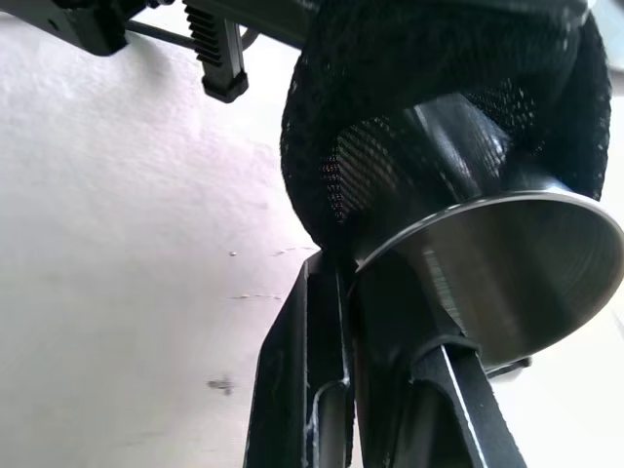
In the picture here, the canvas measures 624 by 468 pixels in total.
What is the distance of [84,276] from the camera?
14.5 cm

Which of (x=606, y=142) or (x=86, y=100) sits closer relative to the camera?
(x=606, y=142)

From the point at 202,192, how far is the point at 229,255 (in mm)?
34

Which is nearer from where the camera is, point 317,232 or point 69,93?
point 317,232

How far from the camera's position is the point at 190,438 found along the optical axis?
0.13 metres

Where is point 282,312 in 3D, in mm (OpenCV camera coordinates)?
(-4, 13, 68)

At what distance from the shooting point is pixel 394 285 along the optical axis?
0.226 ft

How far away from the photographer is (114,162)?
0.17 metres

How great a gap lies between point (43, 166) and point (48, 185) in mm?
10

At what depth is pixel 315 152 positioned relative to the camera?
2.86 inches

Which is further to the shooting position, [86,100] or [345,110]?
[86,100]

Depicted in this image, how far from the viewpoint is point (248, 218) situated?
17.7 cm

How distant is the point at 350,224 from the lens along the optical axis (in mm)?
84

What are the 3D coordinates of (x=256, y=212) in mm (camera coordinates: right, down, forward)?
(-23, -11, 180)

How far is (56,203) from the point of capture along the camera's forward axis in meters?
0.15

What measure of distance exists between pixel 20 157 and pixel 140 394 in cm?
11.1

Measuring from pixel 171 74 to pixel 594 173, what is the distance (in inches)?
7.72
